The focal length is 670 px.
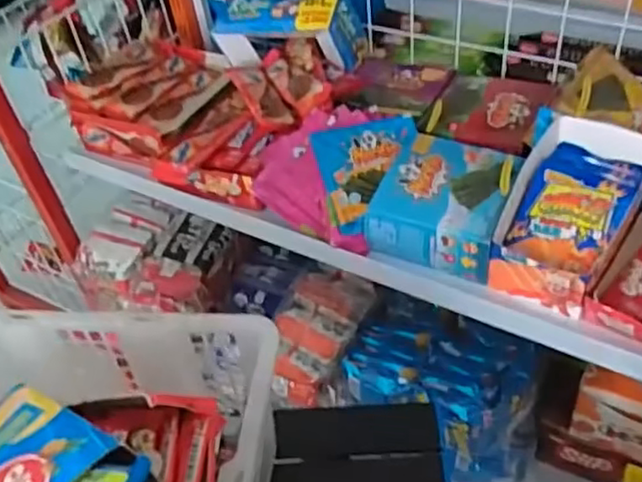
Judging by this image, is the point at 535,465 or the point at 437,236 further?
the point at 535,465

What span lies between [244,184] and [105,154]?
0.788 feet

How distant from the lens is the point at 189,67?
0.915 metres

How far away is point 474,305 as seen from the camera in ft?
2.183

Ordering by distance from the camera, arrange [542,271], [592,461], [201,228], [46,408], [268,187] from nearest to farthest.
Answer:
[46,408], [542,271], [268,187], [592,461], [201,228]

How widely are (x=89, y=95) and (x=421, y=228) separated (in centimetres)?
46.5

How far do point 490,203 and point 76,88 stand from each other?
1.764 feet

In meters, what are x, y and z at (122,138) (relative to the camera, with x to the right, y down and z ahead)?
(-0.245, -0.126, 0.843)

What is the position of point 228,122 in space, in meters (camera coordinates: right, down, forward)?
(-0.110, -0.142, 0.812)

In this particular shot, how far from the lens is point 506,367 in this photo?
80.7cm

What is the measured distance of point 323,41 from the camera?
84.9 cm

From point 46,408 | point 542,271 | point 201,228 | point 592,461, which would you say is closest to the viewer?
point 46,408

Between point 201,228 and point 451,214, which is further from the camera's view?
point 201,228

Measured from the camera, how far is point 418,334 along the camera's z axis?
0.864 metres

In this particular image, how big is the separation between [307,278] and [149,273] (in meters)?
0.225

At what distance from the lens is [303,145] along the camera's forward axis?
74.7 cm

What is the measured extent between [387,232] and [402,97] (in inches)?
9.04

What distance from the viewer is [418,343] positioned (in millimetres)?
854

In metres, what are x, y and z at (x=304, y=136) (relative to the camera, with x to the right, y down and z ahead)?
(-0.019, -0.117, 0.755)

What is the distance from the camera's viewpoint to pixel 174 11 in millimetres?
999

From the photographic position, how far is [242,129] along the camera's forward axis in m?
0.809

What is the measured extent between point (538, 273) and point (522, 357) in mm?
254

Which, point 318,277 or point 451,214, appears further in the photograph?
point 318,277
